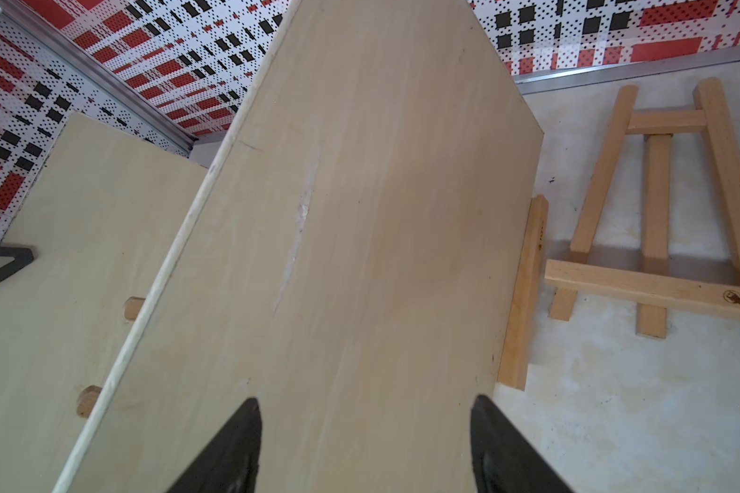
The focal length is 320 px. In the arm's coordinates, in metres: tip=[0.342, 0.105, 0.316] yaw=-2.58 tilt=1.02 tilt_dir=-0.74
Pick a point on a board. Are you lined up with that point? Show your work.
Board: pixel (331, 301)
Spot straight below the gripper: (460, 426)
Offset right in the picture ≈ -0.043 m
Offset up in the picture ≈ 0.060 m
Picture right, in the arm's axes = (cos(yaw), sin(yaw)) = (cos(-2.58), sin(-2.58)) = (-0.846, -0.533)
Picture up, in the arm's axes = (-sin(yaw), cos(yaw)) = (0.533, -0.846)
Move = offset right * picture right + offset up * picture up = -0.043 * (-0.846, -0.533) + 0.060 * (0.533, -0.846) = (0.068, -0.028) m
Goal = tip + move = (0.342, 0.105) + (0.068, -0.028) = (0.410, 0.077) m
Length of the move = sqrt(0.068^2 + (-0.028)^2) = 0.074 m
Lined up (within 0.02 m)? 0.074 >= 0.02, so no
